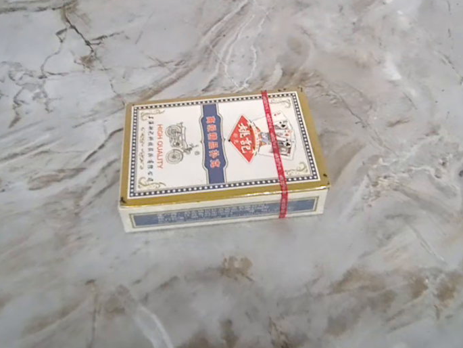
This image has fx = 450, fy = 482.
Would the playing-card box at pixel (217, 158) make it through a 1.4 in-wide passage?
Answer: no
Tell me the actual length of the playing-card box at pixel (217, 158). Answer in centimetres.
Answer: about 8.9 cm
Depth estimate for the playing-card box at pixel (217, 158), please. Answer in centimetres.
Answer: about 20.5 cm
